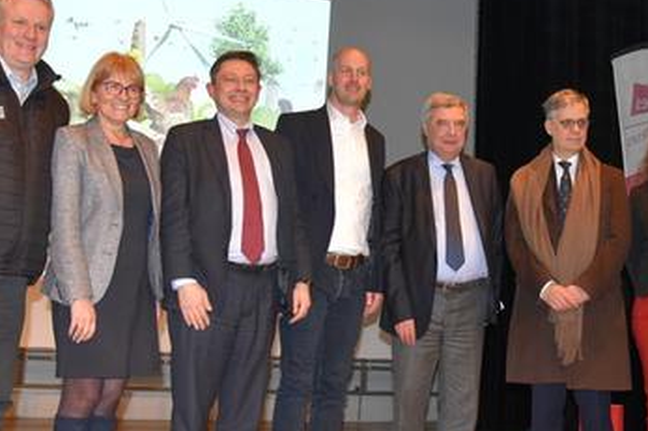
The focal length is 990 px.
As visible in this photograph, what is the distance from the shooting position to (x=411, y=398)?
3.41 meters

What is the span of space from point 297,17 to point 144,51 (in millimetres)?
1152

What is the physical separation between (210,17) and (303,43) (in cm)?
69

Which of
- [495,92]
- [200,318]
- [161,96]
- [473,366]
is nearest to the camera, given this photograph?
[200,318]

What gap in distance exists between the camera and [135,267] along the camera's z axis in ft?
9.65

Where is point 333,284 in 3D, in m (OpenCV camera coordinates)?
(0.03, 0.23, 3.30)

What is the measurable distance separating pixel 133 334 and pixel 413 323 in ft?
3.18

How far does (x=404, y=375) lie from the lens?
344cm

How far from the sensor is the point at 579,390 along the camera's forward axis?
3418mm

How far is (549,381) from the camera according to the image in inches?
134

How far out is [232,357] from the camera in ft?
10.0

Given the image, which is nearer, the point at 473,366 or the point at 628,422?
the point at 473,366

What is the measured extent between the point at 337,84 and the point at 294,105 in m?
3.37

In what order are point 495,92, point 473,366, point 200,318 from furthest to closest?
point 495,92 → point 473,366 → point 200,318

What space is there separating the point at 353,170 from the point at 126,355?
3.25 feet

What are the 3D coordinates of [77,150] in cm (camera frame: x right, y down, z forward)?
(-69, -19, 285)

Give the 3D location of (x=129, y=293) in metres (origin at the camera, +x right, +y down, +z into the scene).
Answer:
(-0.56, 0.22, 2.91)

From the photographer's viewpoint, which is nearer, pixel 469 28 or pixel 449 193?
pixel 449 193

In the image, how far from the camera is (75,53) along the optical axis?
6.22m

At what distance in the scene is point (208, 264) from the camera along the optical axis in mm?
2971

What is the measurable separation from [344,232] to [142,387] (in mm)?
4032

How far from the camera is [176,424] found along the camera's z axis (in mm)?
3005

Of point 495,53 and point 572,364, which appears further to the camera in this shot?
point 495,53
